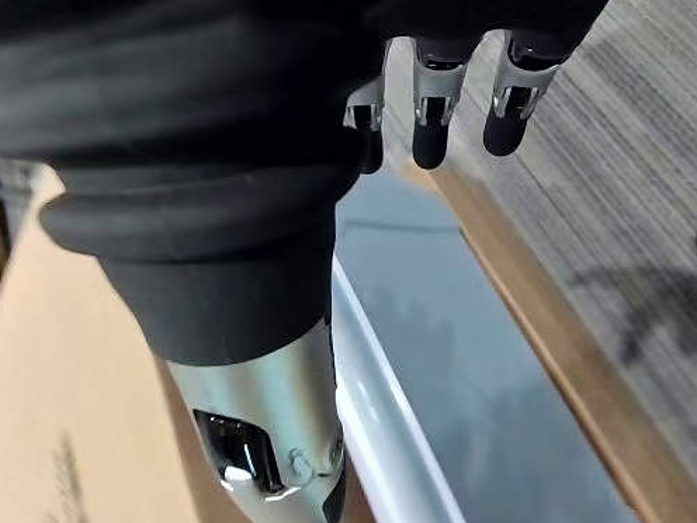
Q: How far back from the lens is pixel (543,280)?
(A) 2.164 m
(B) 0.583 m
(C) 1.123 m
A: B
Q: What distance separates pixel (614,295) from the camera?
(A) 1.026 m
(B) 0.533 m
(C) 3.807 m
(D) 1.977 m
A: B
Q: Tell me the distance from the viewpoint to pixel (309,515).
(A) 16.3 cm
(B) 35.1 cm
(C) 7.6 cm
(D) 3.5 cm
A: C
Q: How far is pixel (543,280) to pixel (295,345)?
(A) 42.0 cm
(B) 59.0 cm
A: B
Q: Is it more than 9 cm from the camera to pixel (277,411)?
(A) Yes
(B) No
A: B
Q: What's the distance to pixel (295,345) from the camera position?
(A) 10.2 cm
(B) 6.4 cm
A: B
